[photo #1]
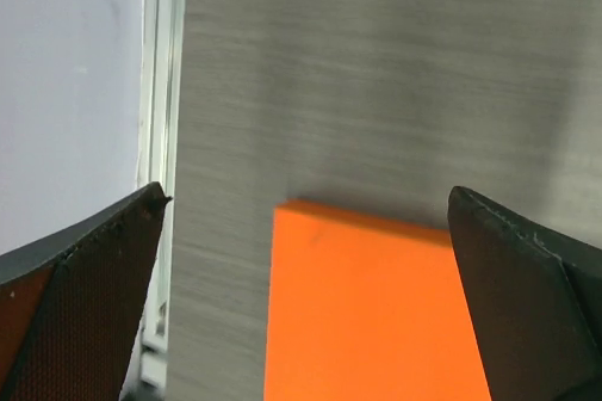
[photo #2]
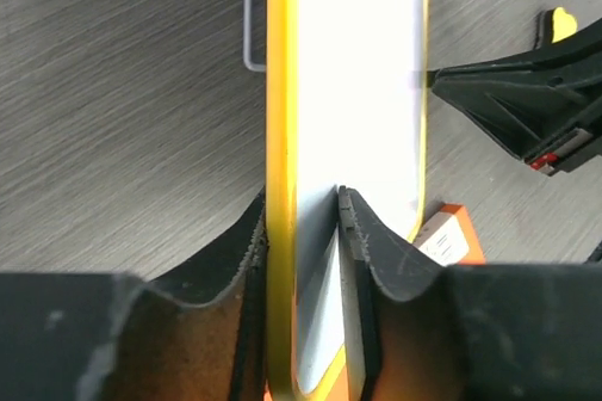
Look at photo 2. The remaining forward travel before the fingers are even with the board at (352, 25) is 5.1 cm.
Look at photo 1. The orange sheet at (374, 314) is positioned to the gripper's right.
